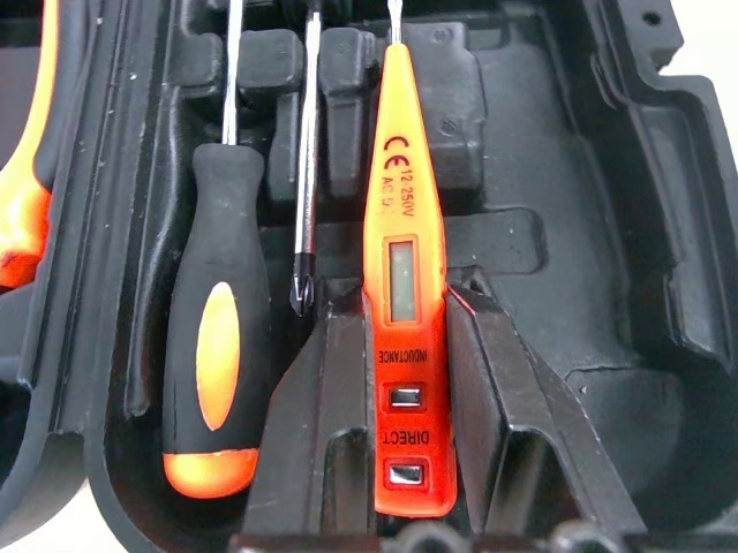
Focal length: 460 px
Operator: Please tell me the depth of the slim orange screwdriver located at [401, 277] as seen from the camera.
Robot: about 9.0 centimetres
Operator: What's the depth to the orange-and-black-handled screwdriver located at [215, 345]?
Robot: about 9.5 centimetres
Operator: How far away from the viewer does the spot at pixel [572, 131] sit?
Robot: about 12.7 centimetres
